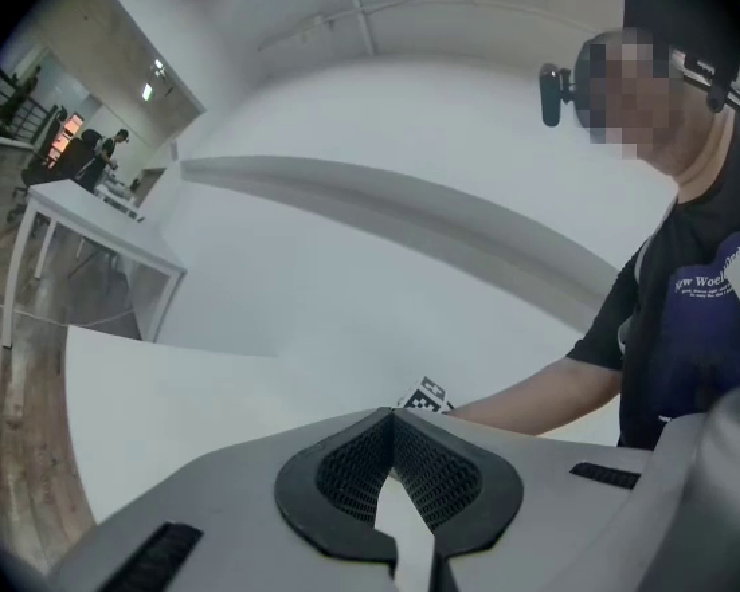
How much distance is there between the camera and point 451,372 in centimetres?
54.6

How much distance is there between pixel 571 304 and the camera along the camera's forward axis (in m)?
0.496

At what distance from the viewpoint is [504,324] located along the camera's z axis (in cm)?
54.6

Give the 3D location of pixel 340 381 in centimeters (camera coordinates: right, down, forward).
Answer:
(-9.9, 27.8, 62.2)

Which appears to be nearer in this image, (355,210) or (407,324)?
(407,324)

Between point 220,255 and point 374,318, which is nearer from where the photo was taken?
point 374,318

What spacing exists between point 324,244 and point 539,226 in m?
0.749

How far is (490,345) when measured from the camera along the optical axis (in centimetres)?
53.9

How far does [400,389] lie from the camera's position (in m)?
0.567

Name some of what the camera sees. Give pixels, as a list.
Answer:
- person (704, 302)

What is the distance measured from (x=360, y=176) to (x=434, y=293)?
527 mm

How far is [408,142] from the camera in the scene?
655mm

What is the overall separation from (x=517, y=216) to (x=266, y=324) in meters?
0.950

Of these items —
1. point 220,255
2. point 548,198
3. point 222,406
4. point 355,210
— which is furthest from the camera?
point 220,255

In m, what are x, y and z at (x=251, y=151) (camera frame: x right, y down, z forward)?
(-0.689, -0.841, 0.965)

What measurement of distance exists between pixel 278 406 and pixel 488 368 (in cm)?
58.2

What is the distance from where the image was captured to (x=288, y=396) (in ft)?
1.621

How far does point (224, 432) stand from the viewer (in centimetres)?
25.1
